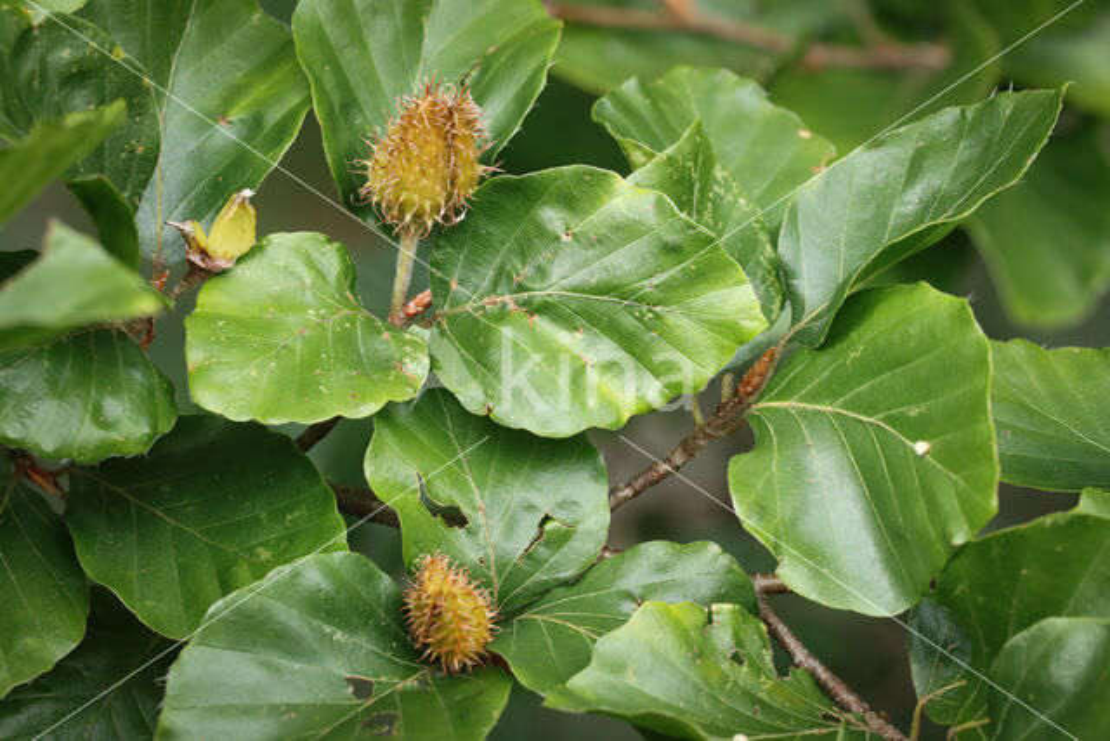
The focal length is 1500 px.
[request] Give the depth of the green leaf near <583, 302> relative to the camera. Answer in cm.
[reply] 24.2 cm
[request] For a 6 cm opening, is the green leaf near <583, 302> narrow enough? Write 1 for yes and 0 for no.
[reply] 1
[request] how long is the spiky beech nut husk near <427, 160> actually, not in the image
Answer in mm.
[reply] 25 mm
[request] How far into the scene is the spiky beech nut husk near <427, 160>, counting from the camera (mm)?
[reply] 243 mm
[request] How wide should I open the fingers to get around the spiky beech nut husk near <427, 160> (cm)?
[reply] 1.8 cm
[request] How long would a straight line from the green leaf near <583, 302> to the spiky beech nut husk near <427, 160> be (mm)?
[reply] 34 mm
